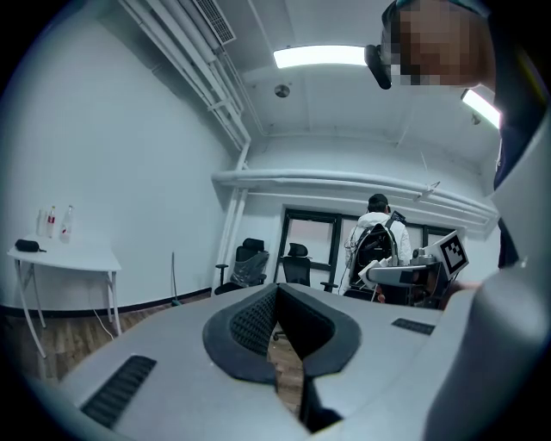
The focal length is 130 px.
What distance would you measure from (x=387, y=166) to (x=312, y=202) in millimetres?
1489

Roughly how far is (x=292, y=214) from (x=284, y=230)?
1.088 ft

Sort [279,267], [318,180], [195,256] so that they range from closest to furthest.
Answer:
1. [318,180]
2. [195,256]
3. [279,267]

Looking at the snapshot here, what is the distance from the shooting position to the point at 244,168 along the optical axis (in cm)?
206.8

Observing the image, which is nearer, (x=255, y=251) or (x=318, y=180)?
(x=318, y=180)

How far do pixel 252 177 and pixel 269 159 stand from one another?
683 millimetres

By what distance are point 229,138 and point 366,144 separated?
8.481 ft

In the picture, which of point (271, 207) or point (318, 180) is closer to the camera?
point (318, 180)

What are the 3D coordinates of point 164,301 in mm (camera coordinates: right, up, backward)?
(-1553, -1145, -1304)

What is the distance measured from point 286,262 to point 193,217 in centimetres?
151.3

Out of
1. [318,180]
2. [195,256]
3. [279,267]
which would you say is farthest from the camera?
[279,267]

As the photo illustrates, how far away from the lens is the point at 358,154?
1872 mm

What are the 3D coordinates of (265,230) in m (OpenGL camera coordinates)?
(-0.175, -0.172, -2.157)

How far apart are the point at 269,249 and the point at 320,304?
2044mm

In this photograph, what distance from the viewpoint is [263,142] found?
7.829 feet

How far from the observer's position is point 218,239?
2.38m

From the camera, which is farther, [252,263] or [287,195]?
[287,195]

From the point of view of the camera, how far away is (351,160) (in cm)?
187.9

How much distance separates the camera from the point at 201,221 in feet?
6.36

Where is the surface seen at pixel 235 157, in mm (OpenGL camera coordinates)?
(-861, 1339, -2536)

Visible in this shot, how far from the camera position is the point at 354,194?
6.112ft

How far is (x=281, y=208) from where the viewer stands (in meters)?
2.18

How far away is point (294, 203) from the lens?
2.12 meters
